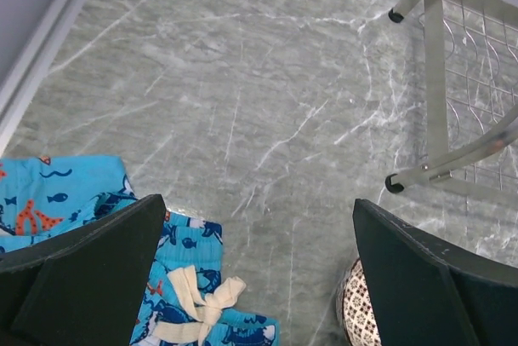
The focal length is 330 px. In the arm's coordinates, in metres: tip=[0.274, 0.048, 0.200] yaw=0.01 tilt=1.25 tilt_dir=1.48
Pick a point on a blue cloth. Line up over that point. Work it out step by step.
Blue cloth: pixel (76, 187)
Where the gripper would land: (211, 245)
Offset right in the image: about -0.121 m
Offset up in the image: about 0.044 m
Image right, in the arm's axes = (cos(yaw), sin(yaw)) = (cos(0.01), sin(0.01)) = (1.000, 0.010)
Image up, in the arm's axes = (-sin(yaw), cos(yaw)) = (-0.010, 1.000)
Move = offset right * image right + offset up * image up = -0.121 * (1.000, 0.010) + 0.044 * (-0.010, 1.000) = (-0.121, 0.043) m
New position = tip + move = (0.274, 0.048) + (-0.121, 0.043) = (0.153, 0.091) m
Distance to move = sqrt((-0.121)^2 + 0.043^2) = 0.128 m
Lined up already (within 0.02 m)? 0.128 >= 0.02, so no
